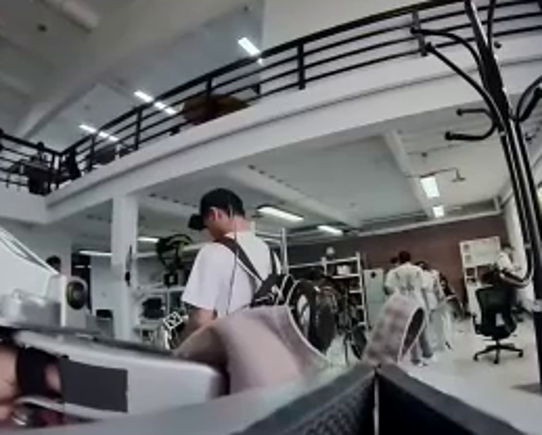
### In the actual world, the spot at pixel (103, 59) is how far from the spot at pixel (216, 44)? Tell me briefly.
It's about 7.2 ft.

### Which is further into the scene, the spot at pixel (346, 136) or the spot at pixel (103, 59)? Tell me briefly.
I think the spot at pixel (103, 59).

### Judging from the image, how far is the spot at pixel (262, 201) from the spot at pixel (520, 84)? Tell me briefly.
Approximately 12.9 ft.

### How far from the spot at pixel (189, 28) is the spot at pixel (377, 40)? Tell me briefly.
About 9.7 ft, straight-line.

### Which is the closer of the two, the spot at pixel (520, 84) or the spot at pixel (189, 28)? Tell me briefly.
Going with the spot at pixel (520, 84).

